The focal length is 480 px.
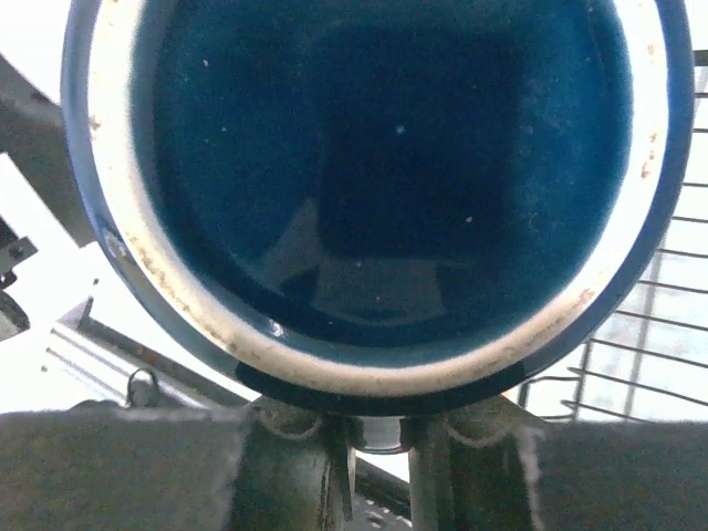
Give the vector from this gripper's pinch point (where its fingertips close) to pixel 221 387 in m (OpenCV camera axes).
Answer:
(-0.166, 0.129, 0.432)

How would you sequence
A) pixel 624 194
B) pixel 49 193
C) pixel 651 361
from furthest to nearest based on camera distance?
pixel 651 361, pixel 49 193, pixel 624 194

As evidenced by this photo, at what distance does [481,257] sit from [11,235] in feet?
0.752

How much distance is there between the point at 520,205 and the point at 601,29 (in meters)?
0.029

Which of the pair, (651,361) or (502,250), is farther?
(651,361)

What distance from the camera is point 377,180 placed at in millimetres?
82

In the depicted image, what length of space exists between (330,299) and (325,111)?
0.105ft

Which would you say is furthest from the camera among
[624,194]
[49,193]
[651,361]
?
[651,361]

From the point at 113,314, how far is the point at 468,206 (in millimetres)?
713

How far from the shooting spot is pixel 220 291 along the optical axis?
77 mm

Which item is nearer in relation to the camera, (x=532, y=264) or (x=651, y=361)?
(x=532, y=264)

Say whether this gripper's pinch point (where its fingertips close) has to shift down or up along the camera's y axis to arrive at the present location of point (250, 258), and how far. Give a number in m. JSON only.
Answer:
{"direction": "up", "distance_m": 0.018}

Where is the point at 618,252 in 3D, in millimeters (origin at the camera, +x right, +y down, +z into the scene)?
(41, -2, 71)

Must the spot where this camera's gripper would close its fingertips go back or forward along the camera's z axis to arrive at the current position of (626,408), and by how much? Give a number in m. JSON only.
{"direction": "forward", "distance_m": 0.213}

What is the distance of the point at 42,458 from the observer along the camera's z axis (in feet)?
0.112

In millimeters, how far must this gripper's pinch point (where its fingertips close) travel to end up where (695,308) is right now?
318

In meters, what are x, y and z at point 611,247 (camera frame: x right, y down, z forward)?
(0.040, -0.003, 0.071)

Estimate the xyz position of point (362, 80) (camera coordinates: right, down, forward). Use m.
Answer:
(0.002, -0.031, 0.080)

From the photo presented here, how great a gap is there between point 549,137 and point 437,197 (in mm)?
21

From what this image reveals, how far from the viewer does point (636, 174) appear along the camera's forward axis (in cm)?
6.9

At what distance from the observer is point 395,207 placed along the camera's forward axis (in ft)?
0.269

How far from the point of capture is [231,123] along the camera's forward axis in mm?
80

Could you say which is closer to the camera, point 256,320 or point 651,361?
point 256,320

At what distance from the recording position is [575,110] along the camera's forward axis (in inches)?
2.87

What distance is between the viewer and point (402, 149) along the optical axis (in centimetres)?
8.1

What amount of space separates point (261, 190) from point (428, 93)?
3.3cm

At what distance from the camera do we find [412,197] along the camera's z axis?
82 millimetres
